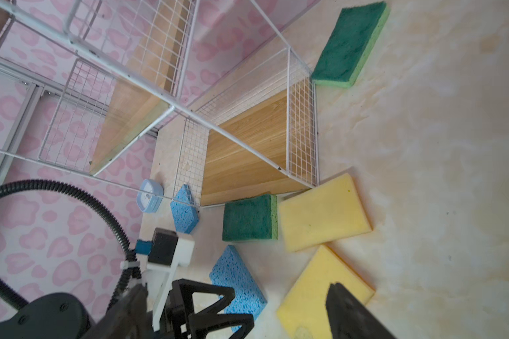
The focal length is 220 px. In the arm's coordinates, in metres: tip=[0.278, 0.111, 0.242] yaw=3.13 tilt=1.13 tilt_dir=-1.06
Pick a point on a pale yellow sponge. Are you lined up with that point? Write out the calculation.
Pale yellow sponge: at (322, 216)
Where the gripper would land if it went straight down: (395, 289)
Gap right in the image ≈ -0.059 m
Gap up in the image ≈ 0.081 m
Image right, in the arm's axes = (cos(yaw), sin(yaw)) = (cos(3.13), sin(3.13)) = (-1.000, 0.012)
Image up, in the arm's axes = (-sin(yaw), cos(yaw)) = (-0.012, -1.000)
Move = gap right * image right + gap up * image up = -0.059 * (-1.000, 0.012) + 0.081 * (-0.012, -1.000) = (0.058, -0.082) m
New position = tip + move = (0.278, 0.111) + (0.058, -0.082) = (0.336, 0.029) m
Length of the move = sqrt(0.058^2 + (-0.082)^2) = 0.100 m
Lined up (within 0.02 m)? 0.100 >= 0.02, so no
